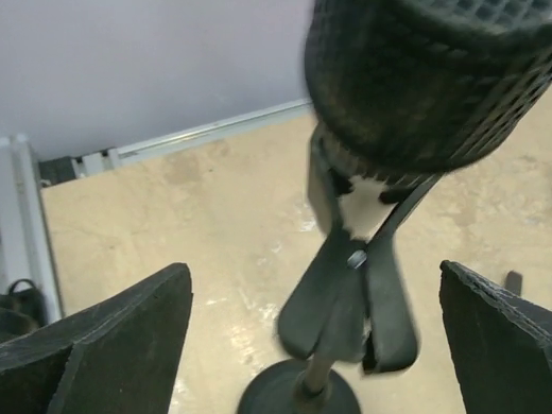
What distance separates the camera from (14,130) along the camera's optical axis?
549 mm

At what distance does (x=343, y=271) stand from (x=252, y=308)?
0.336m

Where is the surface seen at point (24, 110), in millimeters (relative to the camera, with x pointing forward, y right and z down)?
(533, -275, -105)

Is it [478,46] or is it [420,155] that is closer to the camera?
[478,46]

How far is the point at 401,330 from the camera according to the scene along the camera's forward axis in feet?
0.398

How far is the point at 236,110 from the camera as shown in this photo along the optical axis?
64.3cm

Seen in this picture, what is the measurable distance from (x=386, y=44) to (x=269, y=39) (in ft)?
1.730

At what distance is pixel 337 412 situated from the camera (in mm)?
385

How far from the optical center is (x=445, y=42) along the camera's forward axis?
0.071 m

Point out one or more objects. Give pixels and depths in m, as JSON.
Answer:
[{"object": "clip", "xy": [359, 295], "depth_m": 0.127}]

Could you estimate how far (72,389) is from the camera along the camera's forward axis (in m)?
0.082

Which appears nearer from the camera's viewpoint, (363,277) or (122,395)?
(122,395)

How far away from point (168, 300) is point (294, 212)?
38.9 cm

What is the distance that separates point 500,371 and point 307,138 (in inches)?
19.40

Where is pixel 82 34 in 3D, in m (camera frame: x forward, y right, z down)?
(0.488, -0.195, -0.175)

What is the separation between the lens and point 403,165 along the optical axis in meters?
0.097

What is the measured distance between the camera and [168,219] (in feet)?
1.669

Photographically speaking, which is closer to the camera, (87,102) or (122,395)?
(122,395)
